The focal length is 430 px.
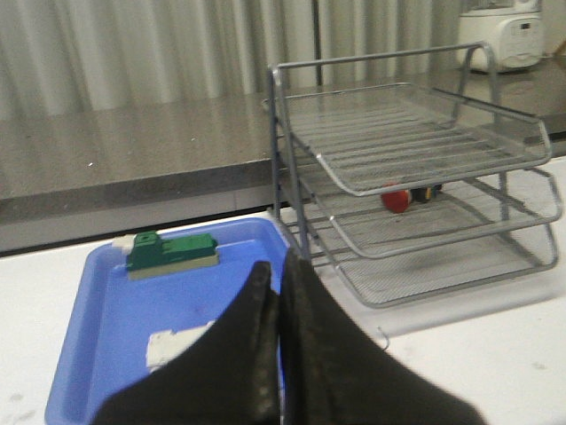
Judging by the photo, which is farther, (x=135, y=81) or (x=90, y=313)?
(x=135, y=81)

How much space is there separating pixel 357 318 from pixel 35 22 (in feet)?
3.621

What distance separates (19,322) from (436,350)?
18.62 inches

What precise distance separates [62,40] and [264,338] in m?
1.307

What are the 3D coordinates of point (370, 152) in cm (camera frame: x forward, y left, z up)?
(52.5, -10.6, 7.3)

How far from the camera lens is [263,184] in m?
0.733

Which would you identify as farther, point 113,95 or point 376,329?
point 113,95

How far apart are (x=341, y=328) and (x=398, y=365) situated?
0.56 inches

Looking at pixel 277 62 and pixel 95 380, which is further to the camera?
pixel 277 62

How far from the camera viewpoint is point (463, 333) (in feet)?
1.501

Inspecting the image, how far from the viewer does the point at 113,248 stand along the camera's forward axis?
606 millimetres

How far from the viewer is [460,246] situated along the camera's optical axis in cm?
60.2

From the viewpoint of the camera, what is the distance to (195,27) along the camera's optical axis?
3.913ft

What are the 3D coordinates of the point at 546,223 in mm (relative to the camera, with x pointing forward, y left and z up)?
(456, -274, -11)

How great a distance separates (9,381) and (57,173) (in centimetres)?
37.8

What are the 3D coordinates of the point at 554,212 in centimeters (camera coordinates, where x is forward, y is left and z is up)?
(46.6, -28.9, 0.0)

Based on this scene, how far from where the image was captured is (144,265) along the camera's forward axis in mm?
580

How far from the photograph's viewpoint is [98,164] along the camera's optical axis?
754mm

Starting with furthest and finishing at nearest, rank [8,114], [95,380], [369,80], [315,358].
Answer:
[369,80] > [8,114] > [95,380] > [315,358]

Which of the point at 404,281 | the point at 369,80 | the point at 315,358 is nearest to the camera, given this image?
the point at 315,358

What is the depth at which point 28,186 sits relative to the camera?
2.213ft

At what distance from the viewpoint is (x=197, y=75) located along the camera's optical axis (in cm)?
125.8

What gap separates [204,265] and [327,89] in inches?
32.79
